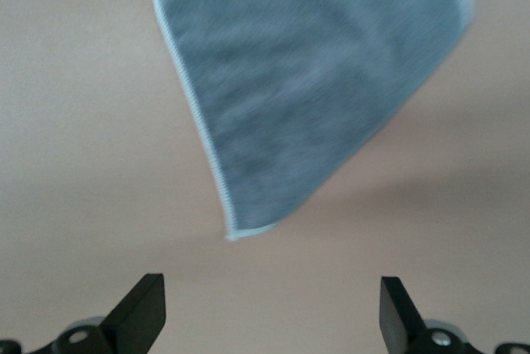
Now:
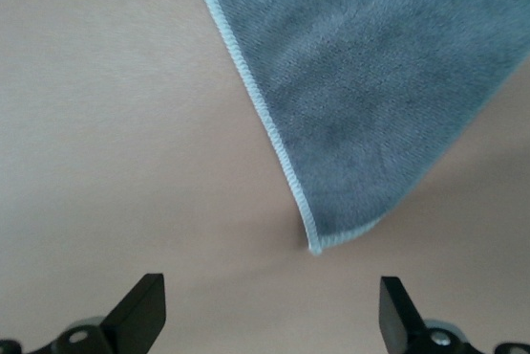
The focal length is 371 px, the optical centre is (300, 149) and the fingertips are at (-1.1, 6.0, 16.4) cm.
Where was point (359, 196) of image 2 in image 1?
[264, 207]
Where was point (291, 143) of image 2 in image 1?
[225, 169]
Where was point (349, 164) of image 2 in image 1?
[259, 186]
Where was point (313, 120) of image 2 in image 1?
[239, 156]
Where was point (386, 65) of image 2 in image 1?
[285, 130]
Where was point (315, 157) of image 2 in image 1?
[239, 179]
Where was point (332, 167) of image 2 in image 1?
[249, 187]
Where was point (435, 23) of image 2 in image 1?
[316, 110]
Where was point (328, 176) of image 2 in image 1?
[245, 192]
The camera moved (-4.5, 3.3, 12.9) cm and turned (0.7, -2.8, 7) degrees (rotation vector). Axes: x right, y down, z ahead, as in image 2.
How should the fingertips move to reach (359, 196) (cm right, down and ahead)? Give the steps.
Same point in image 1: (264, 207)
Lens distortion: small
With the camera's turn undone = (264, 207) rotated by (-0.7, 2.8, -7) degrees = (290, 214)
Shift in x = 290 − 359 = -69 px
Pixels from centre = 290 − 300 = -10 px
Depth = (focal length × move right − pixels from centre × move ahead) / shift = (371 × (-4.5) − (-10) × 12.9) / (-69) = (-1669.5 − (-129)) / (-69) = -1540.5 / (-69) = 22.3 cm
Right of the camera = (x − centre x) × depth / focal length = (359 − 300) × 22.3 / 371 = 3.5 cm
Down from the camera = (y − centre y) × depth / focal length = (196 − 149) × 22.3 / 371 = 2.8 cm
Offset = (right, down, depth) − fingertips = (3.5, 2.8, 22.3) − (-1.1, 6.0, 16.4) = (4.6, -3.2, 5.9) cm
Between the fingers? no
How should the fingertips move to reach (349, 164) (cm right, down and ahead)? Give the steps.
Same point in image 1: (259, 186)
Lens distortion: small
With the camera's turn undone = (259, 186) rotated by (-0.7, 2.8, -7) degrees = (282, 194)
Shift in x = 282 − 349 = -67 px
Pixels from centre = 282 − 300 = -18 px
Depth = (focal length × move right − pixels from centre × move ahead) / shift = (371 × (-4.5) − (-18) × 12.9) / (-67) = (-1669.5 − (-232.2)) / (-67) = -1437.3 / (-67) = 21.5 cm
Right of the camera = (x − centre x) × depth / focal length = (349 − 300) × 21.5 / 371 = 2.8 cm
Down from the camera = (y − centre y) × depth / focal length = (164 − 149) × 21.5 / 371 = 0.9 cm
Offset = (right, down, depth) − fingertips = (2.8, 0.9, 21.5) − (-1.1, 6.0, 16.4) = (3.9, -5.1, 5.1) cm
Between the fingers? no
